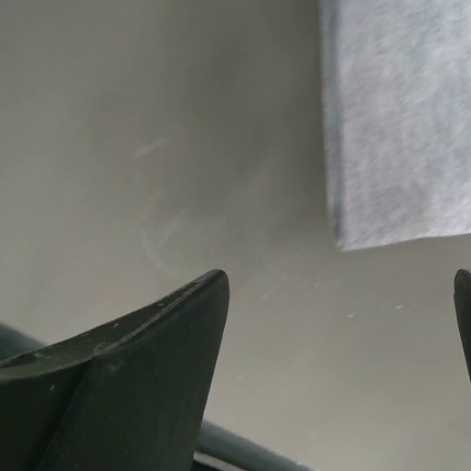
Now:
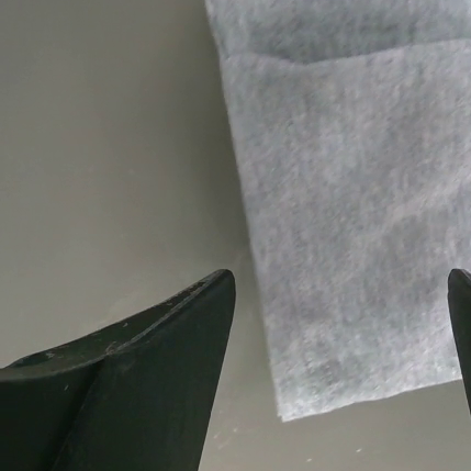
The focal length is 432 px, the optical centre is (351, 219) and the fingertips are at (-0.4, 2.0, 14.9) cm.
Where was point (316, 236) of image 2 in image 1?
[395, 46]
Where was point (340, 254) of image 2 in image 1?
[415, 69]
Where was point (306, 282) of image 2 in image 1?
[380, 97]
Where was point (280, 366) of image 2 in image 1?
[350, 183]
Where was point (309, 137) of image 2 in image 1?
out of view
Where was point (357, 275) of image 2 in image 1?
[427, 98]
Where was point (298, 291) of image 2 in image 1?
[370, 106]
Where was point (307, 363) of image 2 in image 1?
[376, 184]
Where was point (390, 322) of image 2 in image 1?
[454, 151]
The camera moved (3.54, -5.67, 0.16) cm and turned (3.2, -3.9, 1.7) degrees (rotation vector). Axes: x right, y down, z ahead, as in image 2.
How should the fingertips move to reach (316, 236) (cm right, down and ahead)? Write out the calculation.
Match in image 1: (395, 46)
Lens distortion: small
Corrected for the turn = (395, 46) rotated by (-3.2, 3.9, -1.7) degrees = (419, 70)
Shift in y = 70 − 236 = -166 px
Pixels from centre = 70 − 219 = -149 px
Depth = (focal length × move down − pixels from centre × move ahead) / shift = (432 × (-5.67) − (-149) × 0.16) / (-166) = (-2449.44 − (-23.84)) / (-166) = -2425.6 / (-166) = 14.6 cm
Right of the camera = (x − centre x) × depth / focal length = (316 − 351) × 14.6 / 432 = -1.2 cm
Down from the camera = (y − centre y) × depth / focal length = (236 − 219) × 14.6 / 432 = 0.6 cm
Offset = (right, down, depth) − fingertips = (-1.2, 0.6, 14.6) − (-0.4, 2.0, 14.9) = (-0.8, -1.4, -0.3) cm
Between the fingers? maybe
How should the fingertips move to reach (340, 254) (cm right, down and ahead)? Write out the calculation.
Match in image 1: (415, 69)
Lens distortion: small
Corrected for the turn = (415, 69) rotated by (-3.2, 3.9, -1.7) degrees = (440, 92)
Shift in y = 92 − 254 = -162 px
Pixels from centre = 92 − 219 = -127 px
Depth = (focal length × move down − pixels from centre × move ahead) / shift = (432 × (-5.67) − (-127) × 0.16) / (-162) = (-2449.44 − (-20.32)) / (-162) = -2429.12 / (-162) = 15.0 cm
Right of the camera = (x − centre x) × depth / focal length = (340 − 351) × 15.0 / 432 = -0.4 cm
Down from the camera = (y − centre y) × depth / focal length = (254 − 219) × 15.0 / 432 = 1.2 cm
Offset = (right, down, depth) − fingertips = (-0.4, 1.2, 15.0) − (-0.4, 2.0, 14.9) = (0.0, -0.8, 0.1) cm
Between the fingers? maybe
